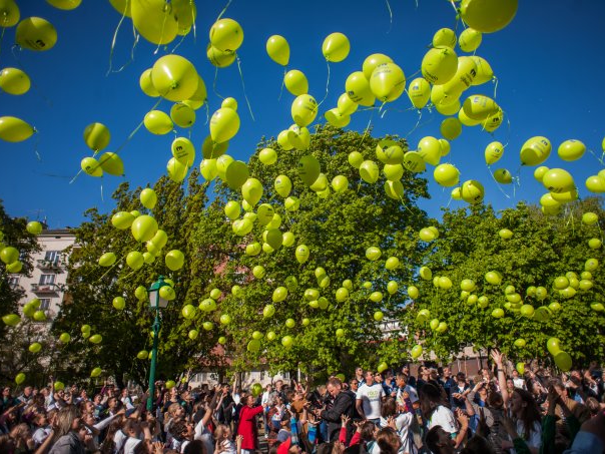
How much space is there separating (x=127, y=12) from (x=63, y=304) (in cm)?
2051

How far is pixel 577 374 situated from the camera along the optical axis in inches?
455

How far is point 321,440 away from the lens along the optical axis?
905 centimetres

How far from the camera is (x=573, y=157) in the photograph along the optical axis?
5980 mm

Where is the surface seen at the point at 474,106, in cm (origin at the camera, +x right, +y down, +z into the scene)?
(221, -155, 508)

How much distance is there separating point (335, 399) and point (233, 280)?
10328 mm

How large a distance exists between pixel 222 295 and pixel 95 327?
20.0ft

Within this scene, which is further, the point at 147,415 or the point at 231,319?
the point at 231,319

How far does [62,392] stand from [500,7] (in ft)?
48.0

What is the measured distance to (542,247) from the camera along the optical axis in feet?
68.6

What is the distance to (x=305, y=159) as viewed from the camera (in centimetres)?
609

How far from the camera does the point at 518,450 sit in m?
3.25

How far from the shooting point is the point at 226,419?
10936 millimetres

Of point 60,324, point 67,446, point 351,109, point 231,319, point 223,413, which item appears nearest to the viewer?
point 67,446

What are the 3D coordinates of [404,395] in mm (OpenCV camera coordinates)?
(2226, 3681, 8667)

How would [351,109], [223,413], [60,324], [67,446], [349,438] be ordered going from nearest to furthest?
[67,446], [351,109], [349,438], [223,413], [60,324]

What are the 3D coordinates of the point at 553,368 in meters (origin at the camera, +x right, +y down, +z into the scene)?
(14.66, 8.25, 22.91)

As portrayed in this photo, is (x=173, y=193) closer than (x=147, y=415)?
No

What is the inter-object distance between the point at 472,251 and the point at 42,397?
19.7 meters

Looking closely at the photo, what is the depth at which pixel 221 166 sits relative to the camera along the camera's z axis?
586 cm

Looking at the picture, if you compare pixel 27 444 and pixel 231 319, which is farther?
pixel 231 319

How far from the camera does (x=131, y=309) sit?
20895 millimetres

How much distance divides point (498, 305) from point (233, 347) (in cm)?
1335
